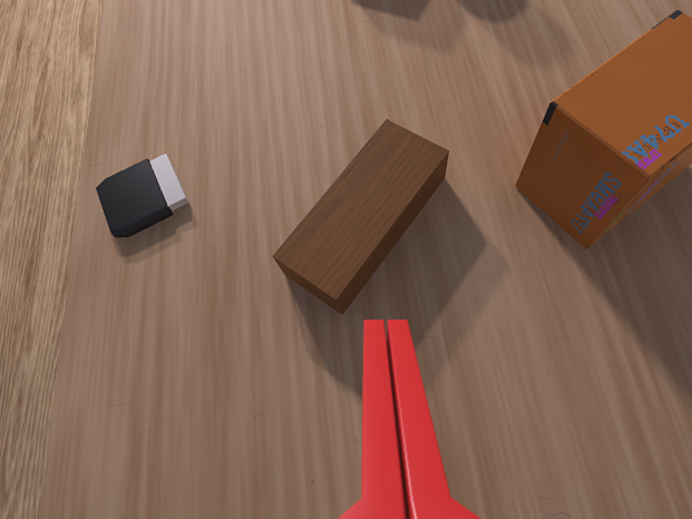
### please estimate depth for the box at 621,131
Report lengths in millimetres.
165

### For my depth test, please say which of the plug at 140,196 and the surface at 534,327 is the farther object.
plug at 140,196

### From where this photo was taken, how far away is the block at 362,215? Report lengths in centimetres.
20.6

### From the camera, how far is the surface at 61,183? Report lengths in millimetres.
1267

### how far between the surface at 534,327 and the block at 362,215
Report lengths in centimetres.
9.0

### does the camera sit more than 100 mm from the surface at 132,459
Yes

